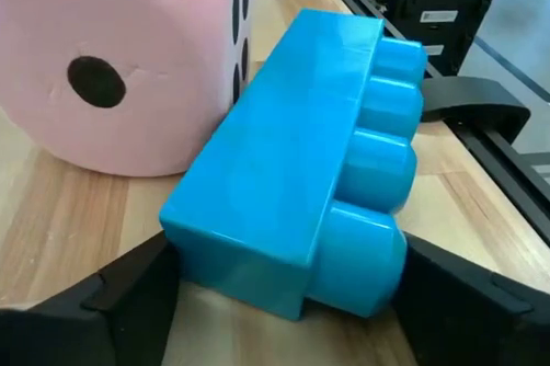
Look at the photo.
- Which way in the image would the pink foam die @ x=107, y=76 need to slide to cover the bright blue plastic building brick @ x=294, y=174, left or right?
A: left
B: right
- B
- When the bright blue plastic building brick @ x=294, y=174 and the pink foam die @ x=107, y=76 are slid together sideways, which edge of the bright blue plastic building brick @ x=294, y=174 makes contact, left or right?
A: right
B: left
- B
